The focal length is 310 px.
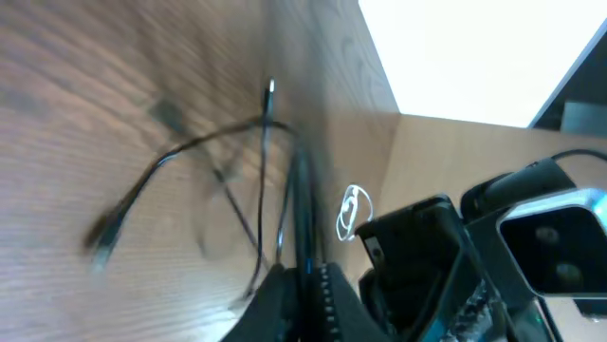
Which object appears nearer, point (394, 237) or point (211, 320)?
point (394, 237)

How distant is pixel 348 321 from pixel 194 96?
0.249m

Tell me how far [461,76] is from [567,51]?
0.194 m

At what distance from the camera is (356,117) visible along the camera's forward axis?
64.2 cm

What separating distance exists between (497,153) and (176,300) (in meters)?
0.905

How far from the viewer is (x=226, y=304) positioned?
0.369m

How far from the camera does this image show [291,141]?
428mm

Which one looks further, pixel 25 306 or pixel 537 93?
pixel 537 93

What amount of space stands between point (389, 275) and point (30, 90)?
0.728ft

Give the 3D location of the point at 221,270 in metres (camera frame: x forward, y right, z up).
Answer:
(0.348, -0.096, -0.111)

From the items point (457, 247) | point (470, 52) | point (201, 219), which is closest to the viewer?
point (457, 247)

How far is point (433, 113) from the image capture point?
3.087ft

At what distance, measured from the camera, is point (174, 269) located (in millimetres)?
286

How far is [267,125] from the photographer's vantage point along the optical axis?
371 millimetres

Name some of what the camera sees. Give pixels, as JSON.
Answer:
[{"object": "black cables", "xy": [263, 162]}]

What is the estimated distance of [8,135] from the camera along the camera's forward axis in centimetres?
16.3

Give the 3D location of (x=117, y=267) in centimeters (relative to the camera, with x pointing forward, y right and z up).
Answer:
(23.4, -14.5, -7.3)

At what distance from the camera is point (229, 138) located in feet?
1.037
